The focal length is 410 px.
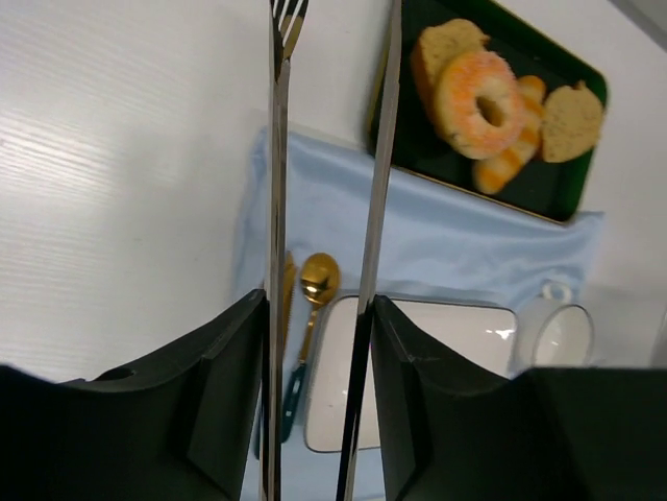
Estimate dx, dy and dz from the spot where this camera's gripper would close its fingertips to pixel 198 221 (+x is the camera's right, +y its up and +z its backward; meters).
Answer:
(-0.102, 0.043, -0.177)

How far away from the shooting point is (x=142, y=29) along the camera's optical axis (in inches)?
11.25

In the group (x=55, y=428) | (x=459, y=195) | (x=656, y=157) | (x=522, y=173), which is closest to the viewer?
(x=55, y=428)

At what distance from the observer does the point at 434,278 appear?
0.44 m

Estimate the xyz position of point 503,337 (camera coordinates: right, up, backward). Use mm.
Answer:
(196, -96, -469)

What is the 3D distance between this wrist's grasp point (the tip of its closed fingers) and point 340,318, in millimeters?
220

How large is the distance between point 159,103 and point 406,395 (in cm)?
29.9

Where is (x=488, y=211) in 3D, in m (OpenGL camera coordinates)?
(0.162, 0.045, -0.428)

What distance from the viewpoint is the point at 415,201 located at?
1.293 feet

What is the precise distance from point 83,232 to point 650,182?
71.5 cm

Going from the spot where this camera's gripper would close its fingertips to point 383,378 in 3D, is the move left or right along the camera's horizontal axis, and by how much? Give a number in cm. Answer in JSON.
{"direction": "right", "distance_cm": 1.9}

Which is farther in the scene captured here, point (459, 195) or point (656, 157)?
point (656, 157)

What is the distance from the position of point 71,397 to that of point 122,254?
0.962 ft

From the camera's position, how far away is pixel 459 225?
1.416 ft

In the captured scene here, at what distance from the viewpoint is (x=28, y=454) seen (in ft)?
0.13

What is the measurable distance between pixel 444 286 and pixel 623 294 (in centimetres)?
35.6

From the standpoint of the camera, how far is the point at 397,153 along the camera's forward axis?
0.39m

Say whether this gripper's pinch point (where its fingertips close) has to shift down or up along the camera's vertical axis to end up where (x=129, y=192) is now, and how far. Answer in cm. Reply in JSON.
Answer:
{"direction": "up", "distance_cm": 6.2}

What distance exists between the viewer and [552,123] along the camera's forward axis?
17.35 inches

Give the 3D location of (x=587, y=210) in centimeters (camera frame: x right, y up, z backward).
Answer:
(33.5, 5.8, -53.6)

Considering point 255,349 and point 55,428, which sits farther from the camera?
point 255,349

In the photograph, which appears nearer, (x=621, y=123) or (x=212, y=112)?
(x=212, y=112)

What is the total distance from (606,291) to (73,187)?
65.8 centimetres

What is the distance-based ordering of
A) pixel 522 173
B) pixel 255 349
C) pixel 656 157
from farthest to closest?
pixel 656 157
pixel 522 173
pixel 255 349

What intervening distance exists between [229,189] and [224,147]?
33mm

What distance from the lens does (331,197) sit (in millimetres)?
364

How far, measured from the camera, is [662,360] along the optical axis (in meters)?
0.70
